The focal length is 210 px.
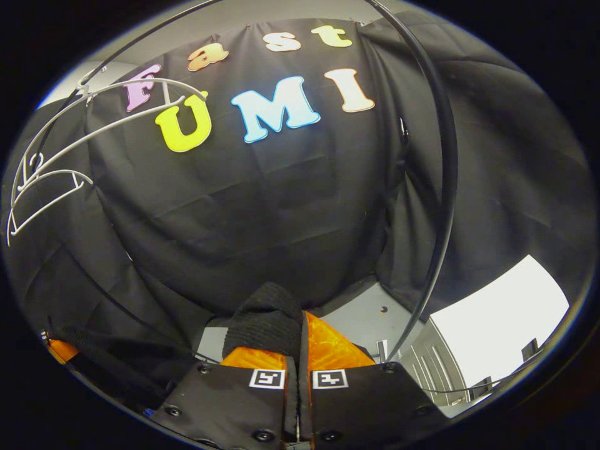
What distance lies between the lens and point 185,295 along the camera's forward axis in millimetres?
961

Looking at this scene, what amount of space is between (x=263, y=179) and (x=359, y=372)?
82.1 cm

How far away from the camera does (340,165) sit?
0.80 metres

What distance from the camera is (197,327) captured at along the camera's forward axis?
3.283 ft

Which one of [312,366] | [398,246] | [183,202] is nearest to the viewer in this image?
[312,366]

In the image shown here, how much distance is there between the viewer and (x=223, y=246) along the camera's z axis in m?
0.88

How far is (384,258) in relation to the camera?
3.534 ft

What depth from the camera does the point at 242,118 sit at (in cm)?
72.1

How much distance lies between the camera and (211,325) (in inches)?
40.38

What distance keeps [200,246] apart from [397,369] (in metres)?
0.96

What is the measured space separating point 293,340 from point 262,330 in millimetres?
19

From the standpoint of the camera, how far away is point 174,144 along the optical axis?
733mm

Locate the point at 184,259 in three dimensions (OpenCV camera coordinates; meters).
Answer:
(-0.594, 0.198, 0.889)

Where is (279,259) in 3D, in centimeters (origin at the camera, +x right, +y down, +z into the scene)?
(-9.4, 18.2, 90.9)

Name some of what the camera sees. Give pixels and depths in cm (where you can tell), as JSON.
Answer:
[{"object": "white hangers", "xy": [52, 181]}, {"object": "black clothes", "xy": [267, 322], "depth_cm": 10.8}, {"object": "black rail", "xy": [445, 162]}]

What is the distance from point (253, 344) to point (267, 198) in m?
0.78

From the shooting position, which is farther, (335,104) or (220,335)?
(220,335)

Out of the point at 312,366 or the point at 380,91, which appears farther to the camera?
the point at 380,91
